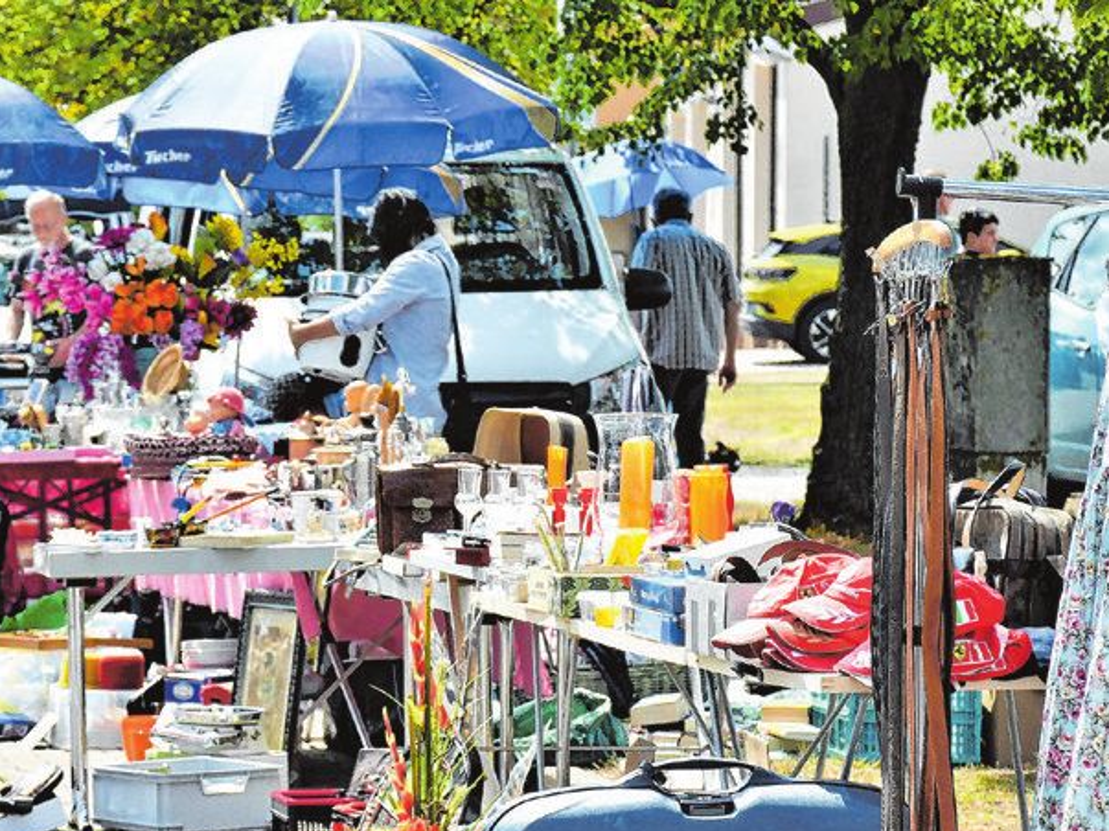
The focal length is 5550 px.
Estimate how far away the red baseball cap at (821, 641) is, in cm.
1138.3
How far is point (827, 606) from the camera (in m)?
11.422
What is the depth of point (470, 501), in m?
15.297
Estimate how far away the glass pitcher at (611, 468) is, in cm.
1460.9
